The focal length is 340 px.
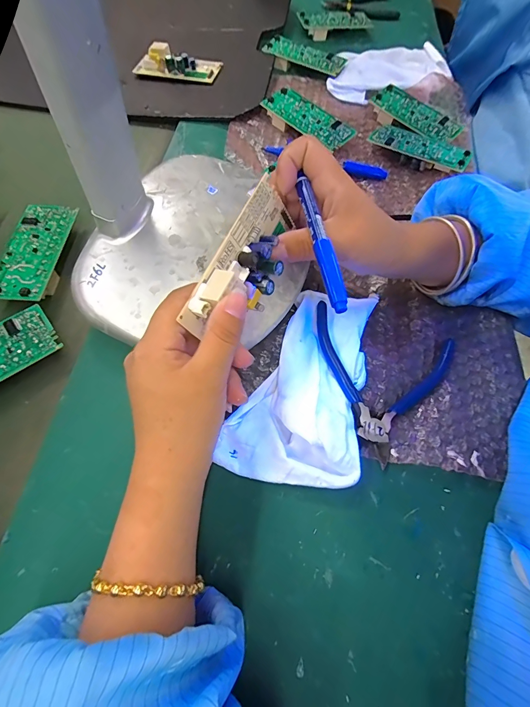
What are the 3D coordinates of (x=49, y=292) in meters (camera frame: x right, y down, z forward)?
(-0.185, -0.052, 0.295)

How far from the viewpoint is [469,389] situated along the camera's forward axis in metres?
0.27

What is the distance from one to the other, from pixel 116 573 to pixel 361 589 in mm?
138

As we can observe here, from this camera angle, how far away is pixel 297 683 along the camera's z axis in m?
0.18

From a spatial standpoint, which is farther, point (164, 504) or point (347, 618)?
point (347, 618)

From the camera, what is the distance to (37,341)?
0.26 m

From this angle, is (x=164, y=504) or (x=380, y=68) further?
(x=380, y=68)

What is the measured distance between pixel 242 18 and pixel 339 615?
746 millimetres

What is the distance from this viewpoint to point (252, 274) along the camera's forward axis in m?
0.21

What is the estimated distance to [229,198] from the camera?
282 mm

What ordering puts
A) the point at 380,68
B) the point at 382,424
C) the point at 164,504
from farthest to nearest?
1. the point at 380,68
2. the point at 382,424
3. the point at 164,504

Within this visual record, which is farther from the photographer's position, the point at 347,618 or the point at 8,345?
the point at 8,345

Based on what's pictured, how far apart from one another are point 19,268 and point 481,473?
0.39 m

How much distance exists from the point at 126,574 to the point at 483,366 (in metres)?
0.28

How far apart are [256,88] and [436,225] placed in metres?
0.31

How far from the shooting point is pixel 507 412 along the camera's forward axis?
0.26 meters

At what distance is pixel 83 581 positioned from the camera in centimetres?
19.2

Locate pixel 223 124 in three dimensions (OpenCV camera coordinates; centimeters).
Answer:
(-4.8, -27.0, 40.2)

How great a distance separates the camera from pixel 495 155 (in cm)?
52.6

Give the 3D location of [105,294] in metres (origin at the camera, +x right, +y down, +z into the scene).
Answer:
(-0.111, -0.041, 0.238)

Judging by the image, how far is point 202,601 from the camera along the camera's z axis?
18.0cm

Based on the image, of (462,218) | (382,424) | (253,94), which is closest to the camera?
(382,424)

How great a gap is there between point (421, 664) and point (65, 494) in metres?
0.23
